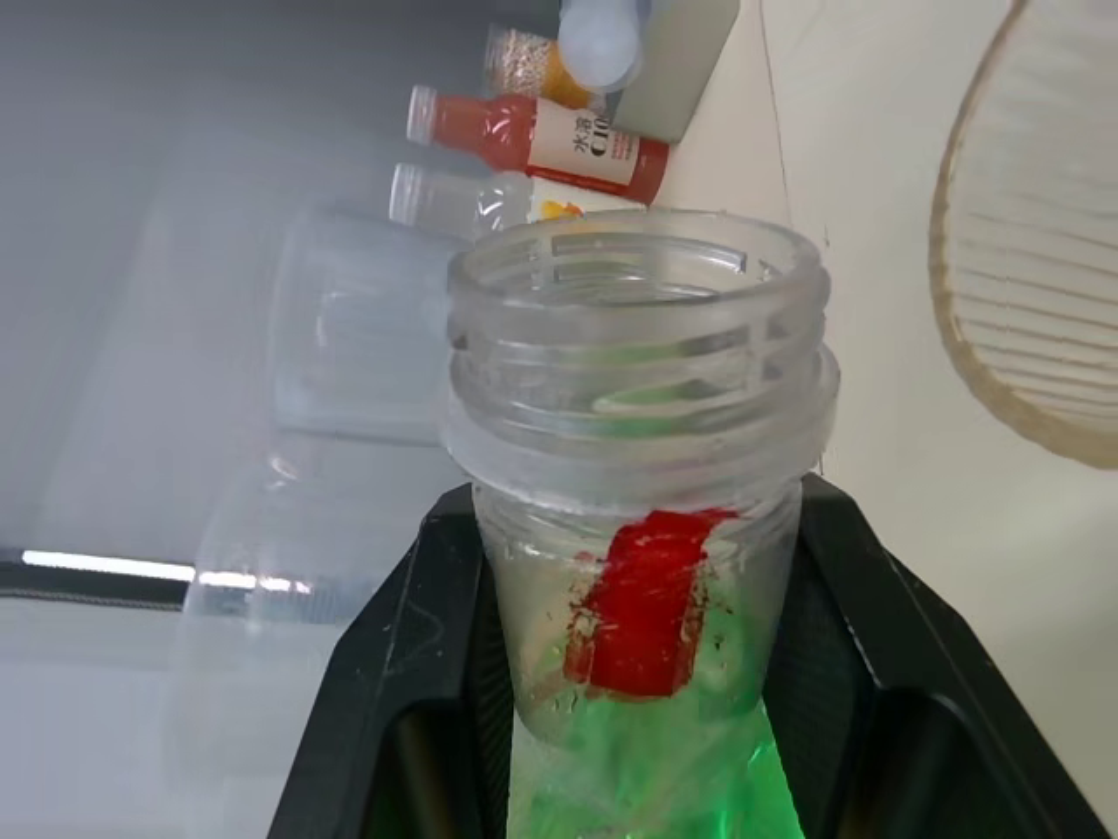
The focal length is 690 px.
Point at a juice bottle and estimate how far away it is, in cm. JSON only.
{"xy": [636, 509], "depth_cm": 5.9}
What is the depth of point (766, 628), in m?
0.070
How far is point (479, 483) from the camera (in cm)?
6.7
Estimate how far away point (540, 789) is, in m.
0.076
